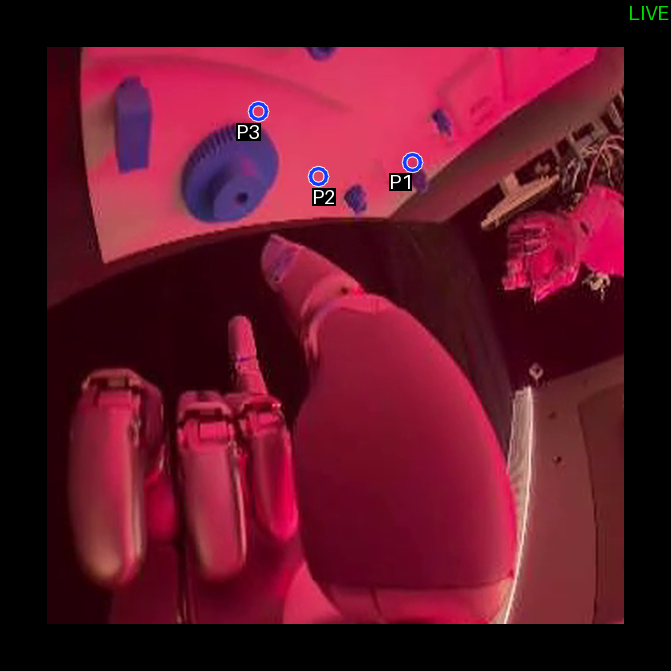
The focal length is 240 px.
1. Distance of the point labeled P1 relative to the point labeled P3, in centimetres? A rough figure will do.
21 centimeters.
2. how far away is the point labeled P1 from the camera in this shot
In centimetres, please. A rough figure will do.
26 centimeters.
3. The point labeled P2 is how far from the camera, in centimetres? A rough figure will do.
19 centimeters.
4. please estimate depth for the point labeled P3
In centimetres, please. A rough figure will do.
10 centimeters.
